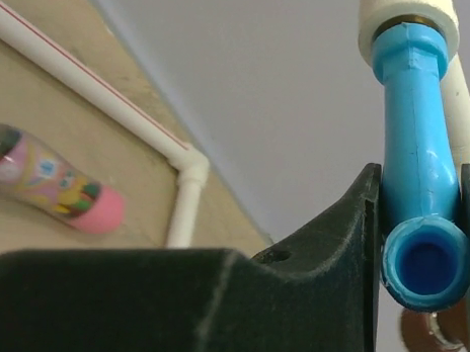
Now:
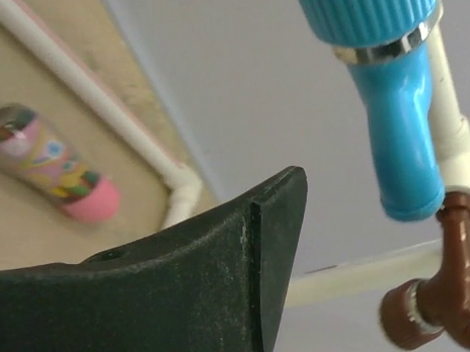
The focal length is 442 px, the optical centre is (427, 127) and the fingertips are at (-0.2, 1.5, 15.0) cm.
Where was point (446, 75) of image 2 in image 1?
[462, 89]
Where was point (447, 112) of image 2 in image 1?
[464, 121]
